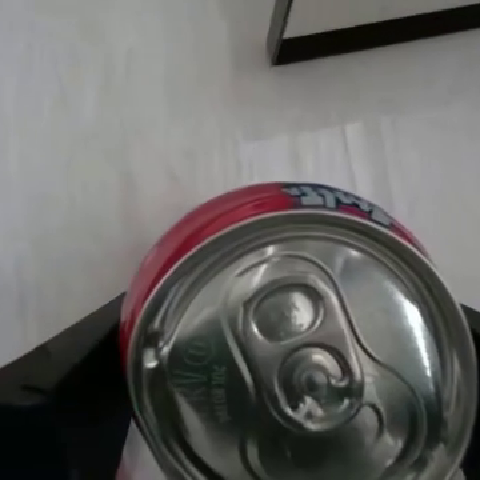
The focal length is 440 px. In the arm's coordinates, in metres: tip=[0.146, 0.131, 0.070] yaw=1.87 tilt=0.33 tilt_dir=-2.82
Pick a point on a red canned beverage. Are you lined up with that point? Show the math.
Red canned beverage: at (303, 348)
Where the gripper would land: (289, 310)
Error right in the picture ≈ -0.002 m
Error up in the picture ≈ 0.002 m
Picture right, in the arm's axes = (cos(yaw), sin(yaw)) = (cos(1.87), sin(1.87)) = (-0.295, 0.956)
Picture up, in the arm's axes = (-sin(yaw), cos(yaw)) = (-0.956, -0.295)
Move = error right × picture right + error up × picture up = -0.002 × (-0.295, 0.956) + 0.002 × (-0.956, -0.295) = (-0.001, -0.003) m
New position = tip + move = (0.146, 0.131) + (-0.001, -0.003) = (0.145, 0.128) m
Distance to move = √((-0.001)² + (-0.003)²) = 0.003 m
Lined up (within 0.02 m)? 0.003 < 0.02, so yes
